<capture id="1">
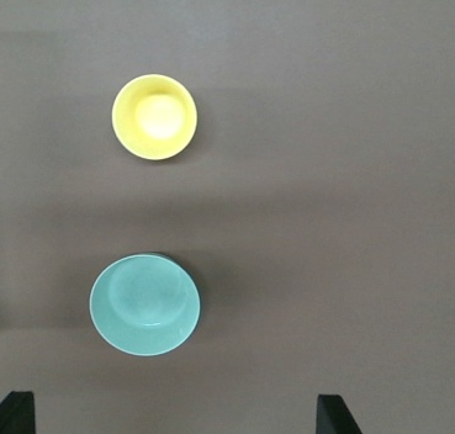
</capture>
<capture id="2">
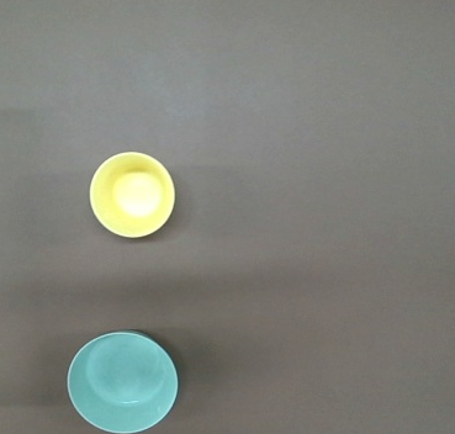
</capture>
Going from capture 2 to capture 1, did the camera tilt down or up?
Down.
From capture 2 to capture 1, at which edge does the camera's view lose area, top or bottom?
Top.
